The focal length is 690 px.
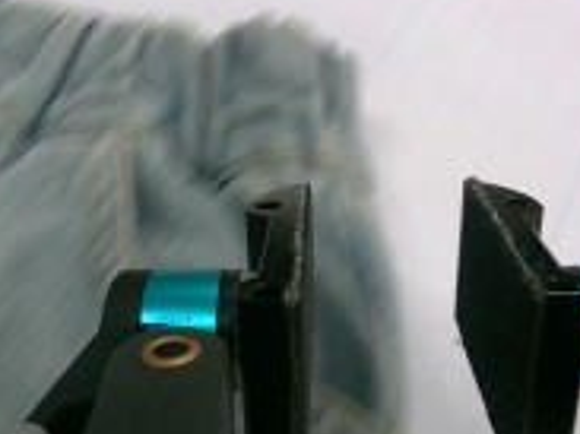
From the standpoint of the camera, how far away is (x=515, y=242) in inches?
3.57

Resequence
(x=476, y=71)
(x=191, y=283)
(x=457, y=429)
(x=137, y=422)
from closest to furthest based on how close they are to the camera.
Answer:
(x=137, y=422) → (x=191, y=283) → (x=457, y=429) → (x=476, y=71)

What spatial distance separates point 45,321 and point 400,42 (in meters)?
0.143

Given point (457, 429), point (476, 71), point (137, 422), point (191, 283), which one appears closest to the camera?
point (137, 422)

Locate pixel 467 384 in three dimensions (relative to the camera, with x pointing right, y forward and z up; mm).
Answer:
(41, 155, -39)

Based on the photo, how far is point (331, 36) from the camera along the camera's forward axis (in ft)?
0.780

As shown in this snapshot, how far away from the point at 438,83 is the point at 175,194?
0.093m

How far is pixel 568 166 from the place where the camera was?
0.643ft

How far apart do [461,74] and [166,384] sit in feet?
0.588

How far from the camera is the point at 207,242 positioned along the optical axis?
17.5 cm

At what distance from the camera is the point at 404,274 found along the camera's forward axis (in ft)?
0.576

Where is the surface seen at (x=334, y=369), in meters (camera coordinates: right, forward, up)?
(0.010, 0.147, -0.033)

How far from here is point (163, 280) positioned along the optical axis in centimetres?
8.9

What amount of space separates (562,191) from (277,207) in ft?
0.380

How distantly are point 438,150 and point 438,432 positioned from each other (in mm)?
87

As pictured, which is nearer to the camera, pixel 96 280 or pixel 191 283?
pixel 191 283

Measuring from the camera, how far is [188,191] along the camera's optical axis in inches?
7.20

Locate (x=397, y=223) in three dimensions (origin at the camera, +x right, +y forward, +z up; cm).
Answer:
(2.9, 18.6, -0.2)

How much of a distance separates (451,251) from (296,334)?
10.5 centimetres

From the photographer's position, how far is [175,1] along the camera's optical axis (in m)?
0.255

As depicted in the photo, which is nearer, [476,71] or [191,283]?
[191,283]

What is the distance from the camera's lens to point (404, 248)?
0.181 m

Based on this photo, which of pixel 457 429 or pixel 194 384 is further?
pixel 457 429
